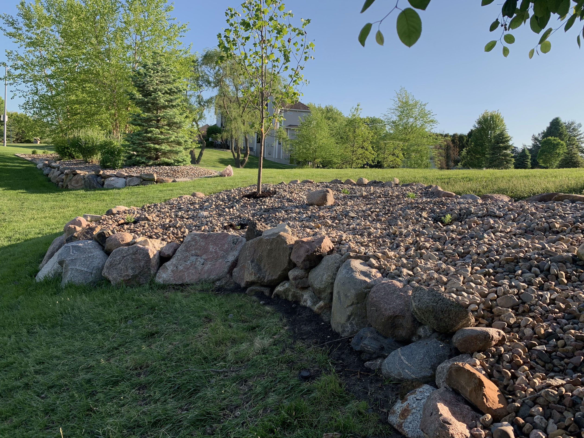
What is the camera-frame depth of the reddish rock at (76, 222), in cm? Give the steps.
Edges: (64, 225), (88, 223)
Real span parallel to the image plane ≈ 34.2 cm
Span in pixels = √((88 - 64)² + (225 - 223)²) = 24 px
Focal length ≈ 350 px
Distance = focal length · real span / span in pixels = 350 · 34.2 / 24 = 498.8 cm
